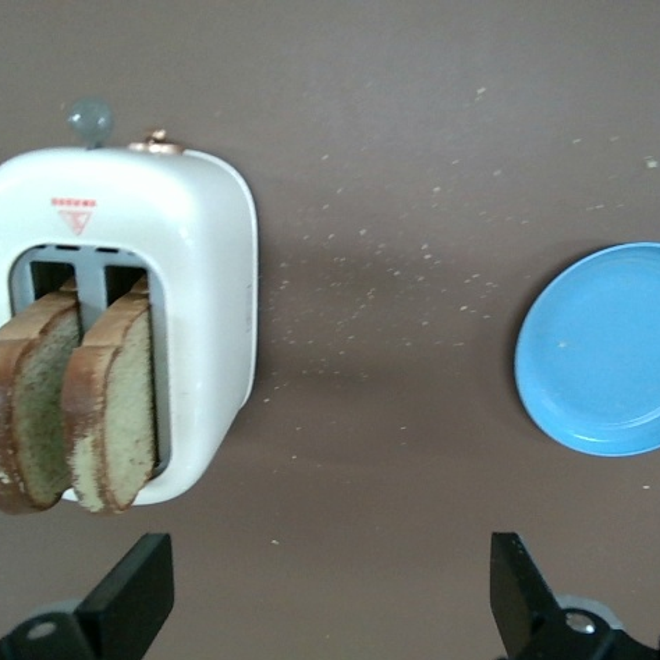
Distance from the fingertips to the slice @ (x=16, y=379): 0.184 meters.
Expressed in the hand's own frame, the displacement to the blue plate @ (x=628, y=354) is 0.245 meters right, 0.021 meters up and 0.325 meters forward.
